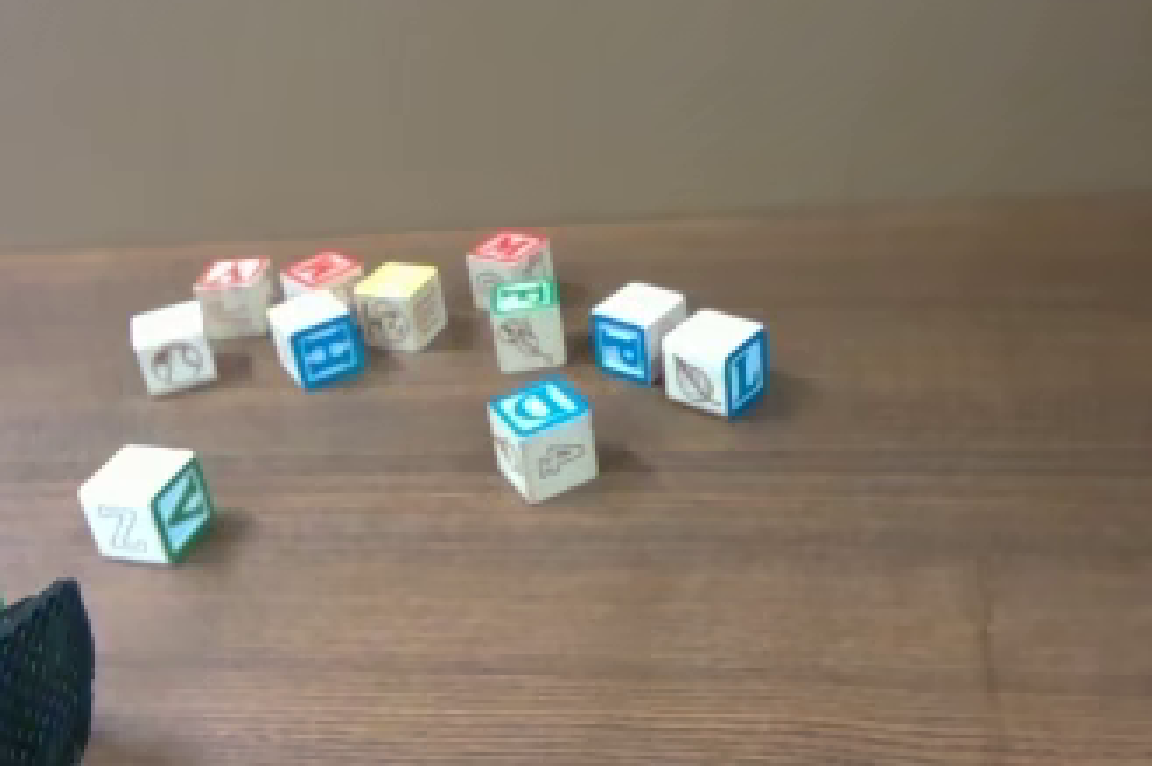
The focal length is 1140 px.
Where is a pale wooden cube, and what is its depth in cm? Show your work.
Pixel: (148, 505)
Edge pixels: (126, 450), (170, 560)
Span in the image = sqrt((170 - 126)**2 + (560 - 450)**2) = 118 px
Actual span ~ 4.4 cm
Distance from the camera = focal length * actual span / span in the image = 1140 * 4.4 / 118 = 42.5 cm
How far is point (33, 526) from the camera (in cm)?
43.7
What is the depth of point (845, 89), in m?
0.607
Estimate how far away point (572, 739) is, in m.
0.322
